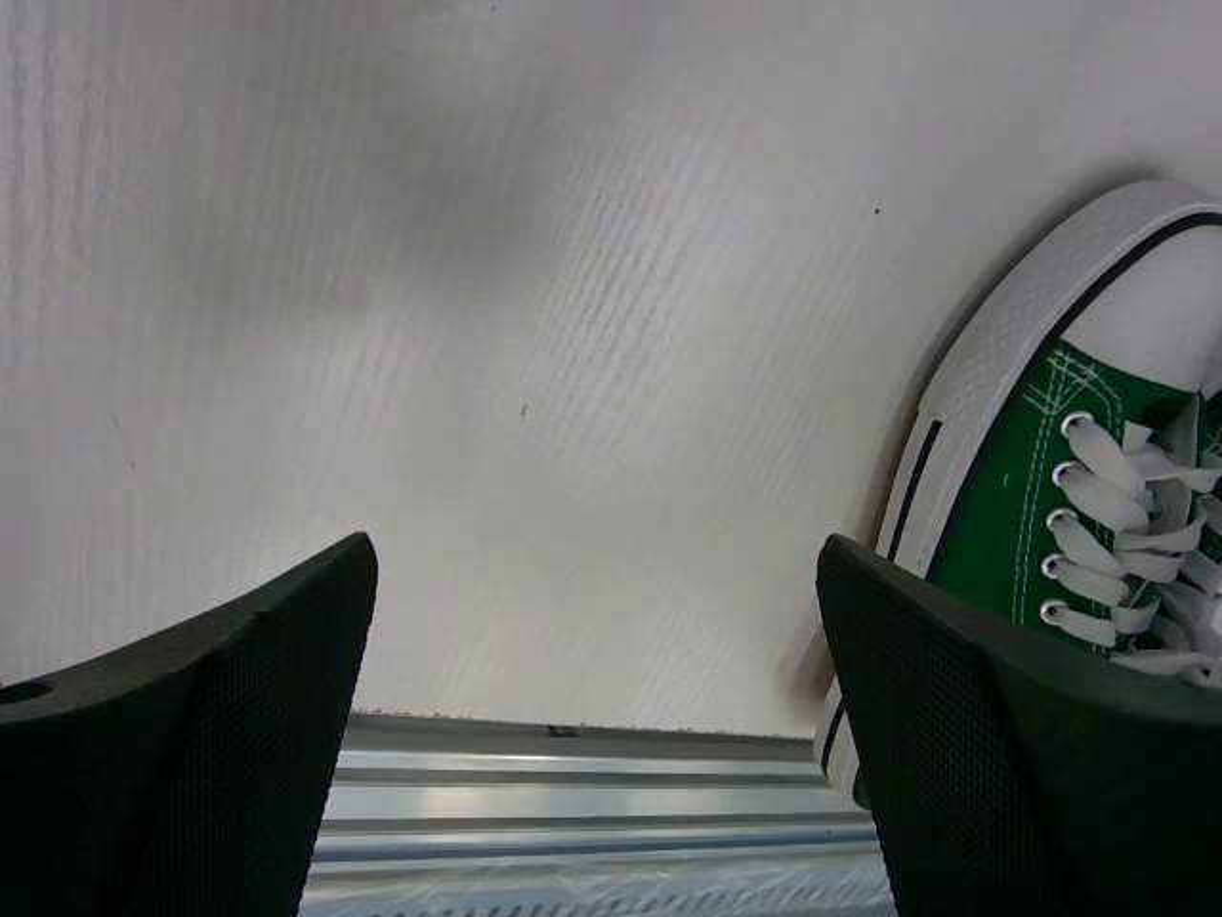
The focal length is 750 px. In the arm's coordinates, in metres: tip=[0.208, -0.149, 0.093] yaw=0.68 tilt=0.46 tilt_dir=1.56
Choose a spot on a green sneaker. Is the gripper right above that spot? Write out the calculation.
Green sneaker: pixel (1051, 482)
Where the gripper would land: (514, 392)
Offset right in the picture ≈ 0.161 m
Offset up in the picture ≈ -0.032 m
Picture right, in the arm's axes = (cos(yaw), sin(yaw)) = (cos(0.68), sin(0.68)) = (0.778, 0.629)
Picture up, in the arm's axes = (-sin(yaw), cos(yaw)) = (-0.629, 0.778)
Move = offset right × picture right + offset up × picture up = 0.161 × (0.778, 0.629) + (-0.032) × (-0.629, 0.778) = (0.145, 0.076) m
New position = tip + move = (0.208, -0.149) + (0.145, 0.076) = (0.353, -0.073) m
Length of the move = √(0.145² + 0.076²) = 0.164 m
Lined up (within 0.02 m)? 0.164 ≥ 0.02, so no
